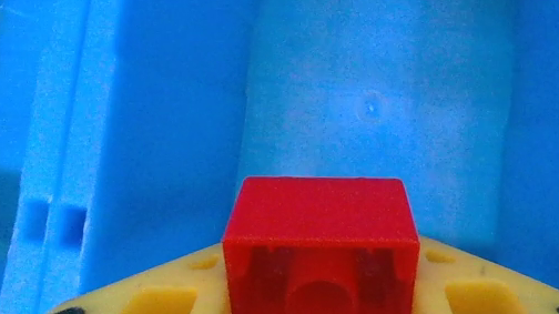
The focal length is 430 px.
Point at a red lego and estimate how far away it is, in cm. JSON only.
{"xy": [322, 251], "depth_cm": 6.6}
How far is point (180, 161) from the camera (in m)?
0.156
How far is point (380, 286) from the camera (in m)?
0.068
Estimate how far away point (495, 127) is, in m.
0.201
